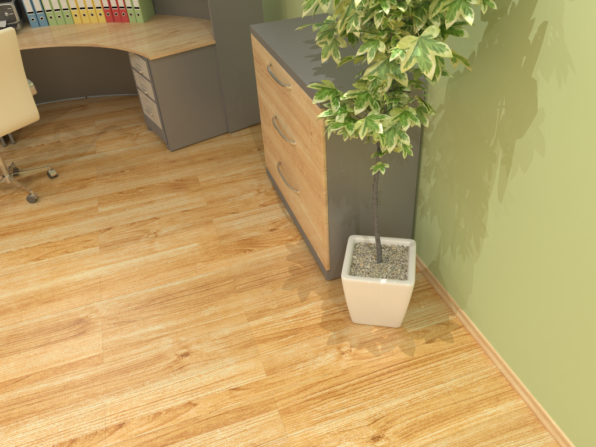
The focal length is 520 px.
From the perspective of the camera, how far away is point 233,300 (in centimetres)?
253

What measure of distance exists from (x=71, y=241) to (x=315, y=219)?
4.86 ft

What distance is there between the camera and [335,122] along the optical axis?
1689 mm

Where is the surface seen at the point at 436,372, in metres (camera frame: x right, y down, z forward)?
(0.57, 0.61, 2.12)

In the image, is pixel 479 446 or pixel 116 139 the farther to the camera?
pixel 116 139

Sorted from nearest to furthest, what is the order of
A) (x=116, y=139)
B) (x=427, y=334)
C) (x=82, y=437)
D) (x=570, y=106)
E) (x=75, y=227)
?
(x=570, y=106) < (x=82, y=437) < (x=427, y=334) < (x=75, y=227) < (x=116, y=139)

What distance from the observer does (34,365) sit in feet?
7.48

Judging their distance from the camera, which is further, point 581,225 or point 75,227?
point 75,227

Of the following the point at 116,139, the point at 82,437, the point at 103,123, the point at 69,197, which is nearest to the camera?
the point at 82,437

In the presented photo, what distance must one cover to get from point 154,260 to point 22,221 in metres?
1.02

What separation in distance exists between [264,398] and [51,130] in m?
3.22

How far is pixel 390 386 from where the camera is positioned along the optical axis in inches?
81.9

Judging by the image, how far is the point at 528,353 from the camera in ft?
6.28

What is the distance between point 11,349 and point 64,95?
3017 millimetres

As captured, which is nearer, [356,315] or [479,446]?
[479,446]

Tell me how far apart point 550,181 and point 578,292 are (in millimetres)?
351

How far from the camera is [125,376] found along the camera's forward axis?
220 cm

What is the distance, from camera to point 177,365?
2.23m

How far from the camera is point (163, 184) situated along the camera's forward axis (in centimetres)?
344

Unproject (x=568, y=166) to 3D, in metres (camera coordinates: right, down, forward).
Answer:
(0.79, -0.17, 1.50)

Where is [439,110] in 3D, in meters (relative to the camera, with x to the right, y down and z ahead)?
(0.58, -0.46, 2.10)

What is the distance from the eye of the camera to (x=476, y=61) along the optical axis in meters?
1.79

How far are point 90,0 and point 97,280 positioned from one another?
8.11ft
